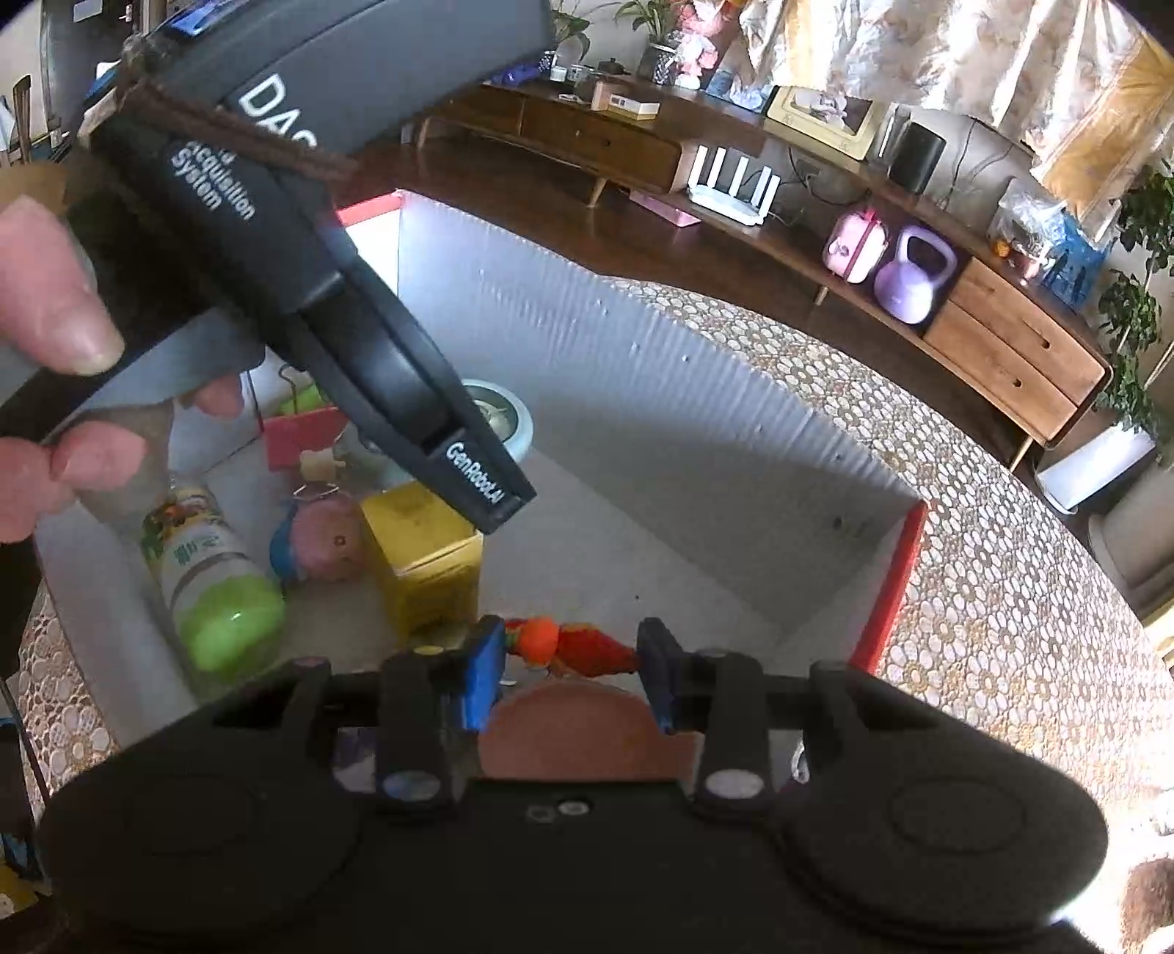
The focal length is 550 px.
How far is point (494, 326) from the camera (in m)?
0.260
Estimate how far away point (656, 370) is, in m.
0.216
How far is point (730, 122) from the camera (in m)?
1.281
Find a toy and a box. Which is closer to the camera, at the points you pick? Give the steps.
Toy: pixel (540, 641), depth ≈ 13.4 cm
Box: pixel (422, 548), depth ≈ 15.9 cm
Depths: 13.4 < 15.9
Closer to the camera: toy
